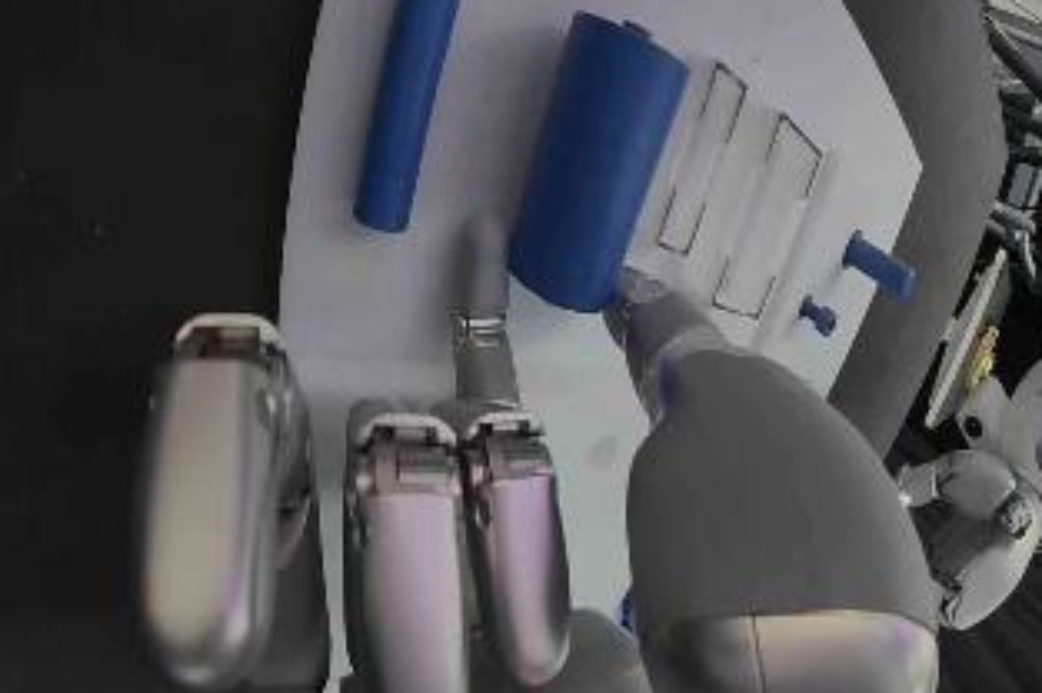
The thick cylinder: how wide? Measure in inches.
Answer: 1.2
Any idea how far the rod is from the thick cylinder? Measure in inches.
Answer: 1.8
